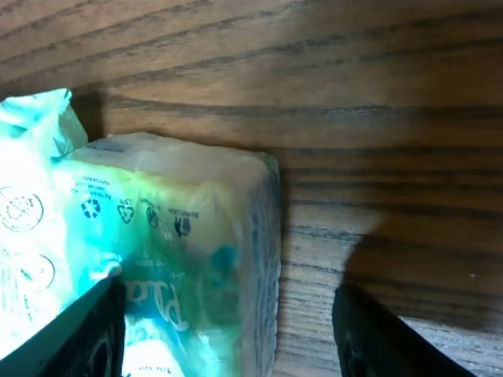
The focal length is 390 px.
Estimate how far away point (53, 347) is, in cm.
6.0
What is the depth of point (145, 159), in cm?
9.2
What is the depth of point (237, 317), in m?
0.08
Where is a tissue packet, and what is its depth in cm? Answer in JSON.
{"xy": [171, 201], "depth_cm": 7.9}
